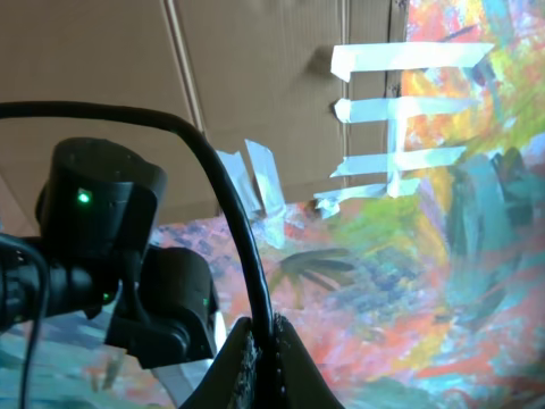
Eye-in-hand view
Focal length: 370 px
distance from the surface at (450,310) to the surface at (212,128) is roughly 1.020 meters
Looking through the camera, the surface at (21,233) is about 0.800 meters away.
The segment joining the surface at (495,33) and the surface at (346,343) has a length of 1.024 meters.
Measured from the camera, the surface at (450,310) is 1.255 meters away.
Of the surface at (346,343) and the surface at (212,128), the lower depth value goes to the surface at (212,128).
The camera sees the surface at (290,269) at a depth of 1.054 meters.
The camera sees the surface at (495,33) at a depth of 0.738 meters.
